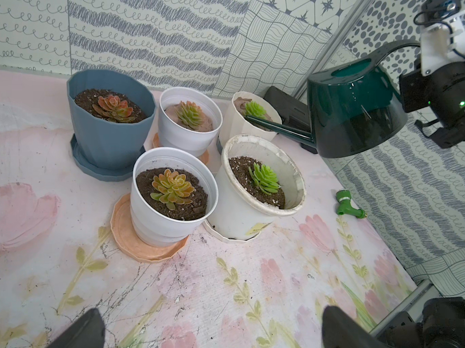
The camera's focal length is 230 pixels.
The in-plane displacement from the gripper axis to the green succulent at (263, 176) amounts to 9.2 centimeters to the right and 7.6 centimeters down.
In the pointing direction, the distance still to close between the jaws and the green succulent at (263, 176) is 32.0 centimeters.
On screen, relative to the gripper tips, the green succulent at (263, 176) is higher.
